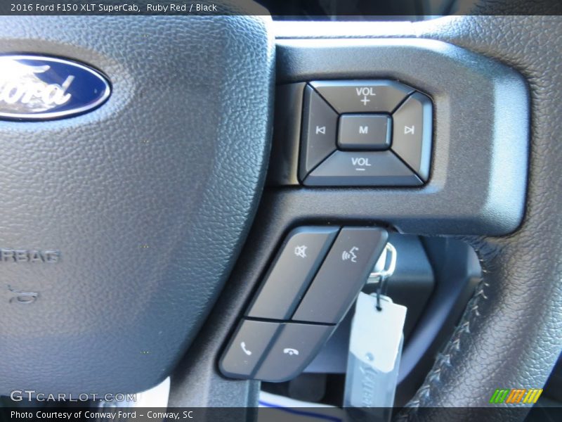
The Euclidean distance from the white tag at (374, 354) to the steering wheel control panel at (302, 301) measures 2 inches.
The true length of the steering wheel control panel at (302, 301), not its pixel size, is 3 inches.
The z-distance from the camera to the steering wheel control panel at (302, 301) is 12 inches.
